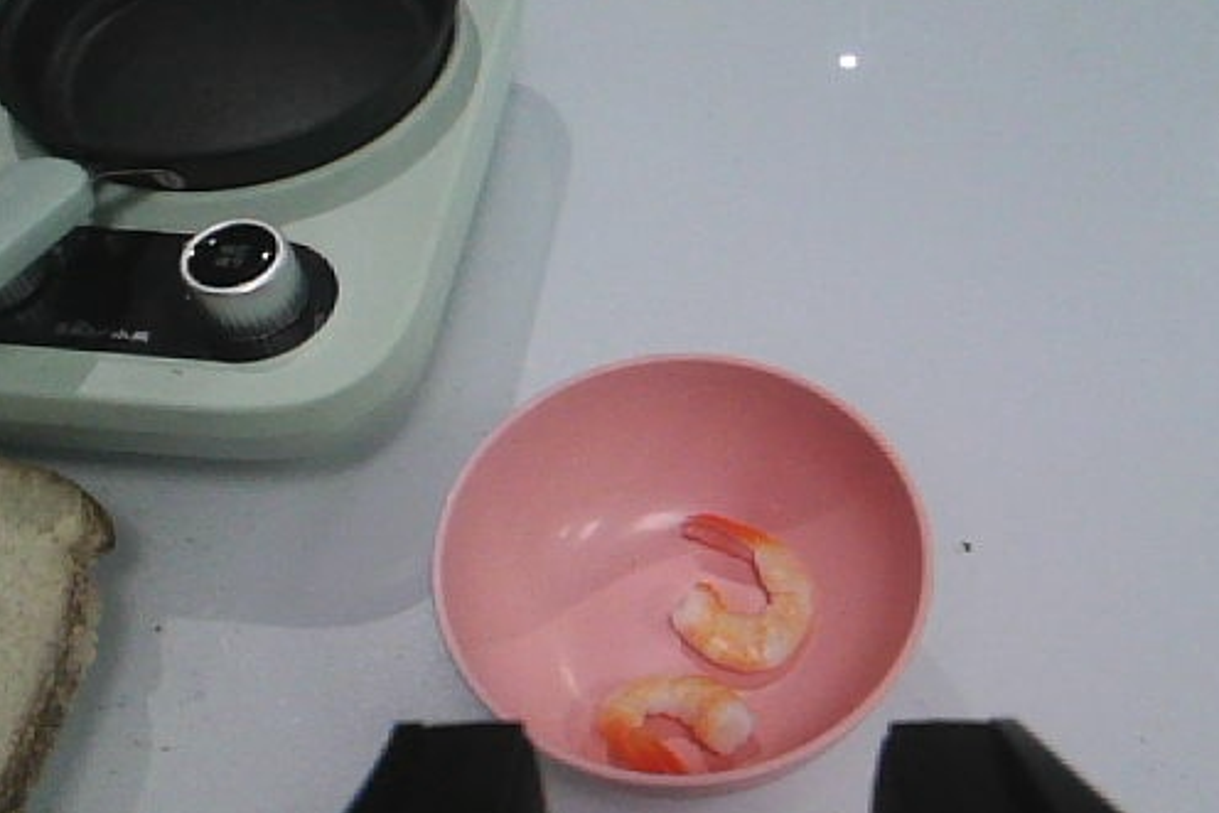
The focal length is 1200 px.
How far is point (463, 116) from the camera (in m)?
0.430
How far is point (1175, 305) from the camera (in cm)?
44.4
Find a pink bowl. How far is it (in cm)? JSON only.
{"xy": [566, 558], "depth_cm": 36.6}
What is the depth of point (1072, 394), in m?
0.422
